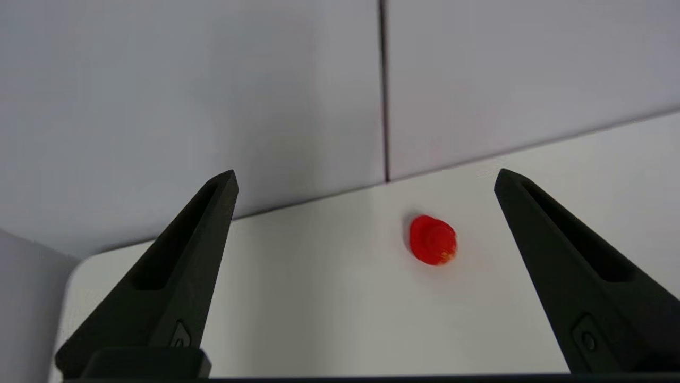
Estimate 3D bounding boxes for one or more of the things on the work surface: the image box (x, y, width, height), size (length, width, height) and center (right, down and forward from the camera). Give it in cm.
1. small red object: [410, 215, 47, 50]; [5.0, 4.3, 2.5]; [9.2, 4.9, 34.3] cm

